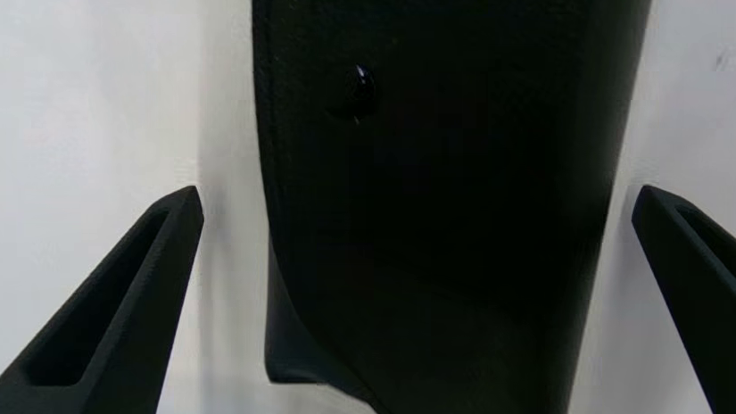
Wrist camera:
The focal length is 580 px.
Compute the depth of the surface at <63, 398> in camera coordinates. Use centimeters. 7.1
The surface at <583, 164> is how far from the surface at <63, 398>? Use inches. 3.6
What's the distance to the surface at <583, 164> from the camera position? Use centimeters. 10.7
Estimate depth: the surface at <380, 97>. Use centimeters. 10.7
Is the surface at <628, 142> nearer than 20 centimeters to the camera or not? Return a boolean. true
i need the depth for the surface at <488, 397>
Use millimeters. 132
